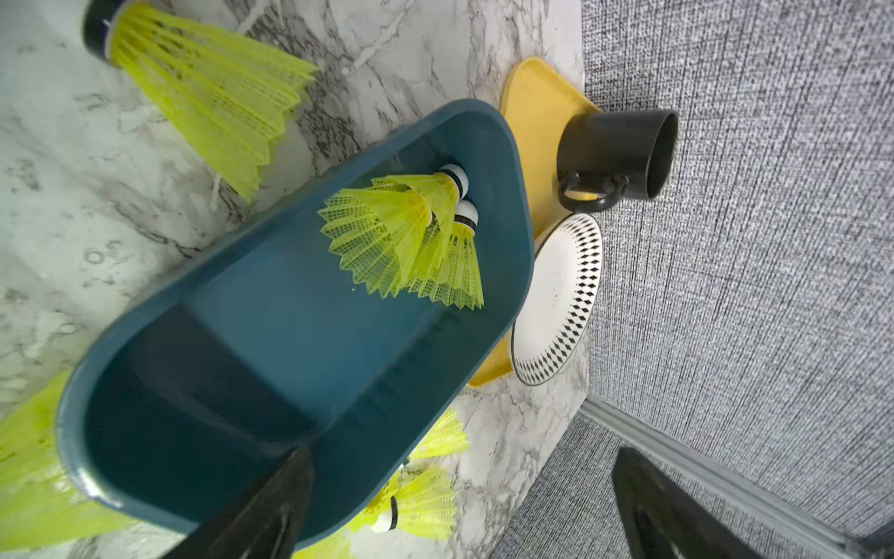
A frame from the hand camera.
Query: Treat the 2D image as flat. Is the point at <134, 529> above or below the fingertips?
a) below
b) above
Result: a)
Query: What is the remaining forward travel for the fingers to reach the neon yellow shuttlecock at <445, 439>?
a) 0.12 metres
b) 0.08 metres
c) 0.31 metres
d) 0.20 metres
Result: a)
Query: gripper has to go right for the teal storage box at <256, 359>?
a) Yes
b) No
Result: b)
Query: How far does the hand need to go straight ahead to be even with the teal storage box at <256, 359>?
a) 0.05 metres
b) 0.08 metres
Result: b)
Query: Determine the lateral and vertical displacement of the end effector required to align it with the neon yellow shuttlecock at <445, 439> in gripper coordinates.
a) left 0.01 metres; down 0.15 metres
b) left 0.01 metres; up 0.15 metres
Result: a)
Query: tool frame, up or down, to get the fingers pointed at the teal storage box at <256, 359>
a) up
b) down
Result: b)
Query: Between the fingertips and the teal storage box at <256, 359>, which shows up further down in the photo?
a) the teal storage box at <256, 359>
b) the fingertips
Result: b)
